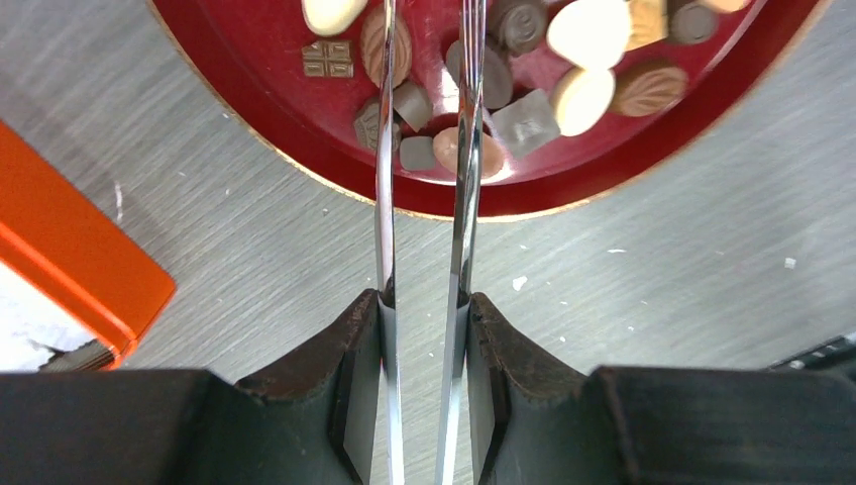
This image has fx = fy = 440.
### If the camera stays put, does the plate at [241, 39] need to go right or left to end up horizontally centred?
Right

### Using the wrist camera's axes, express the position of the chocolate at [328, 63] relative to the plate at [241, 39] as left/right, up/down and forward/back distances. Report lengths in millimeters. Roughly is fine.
Right: 40 mm, down: 10 mm, forward: 2 mm

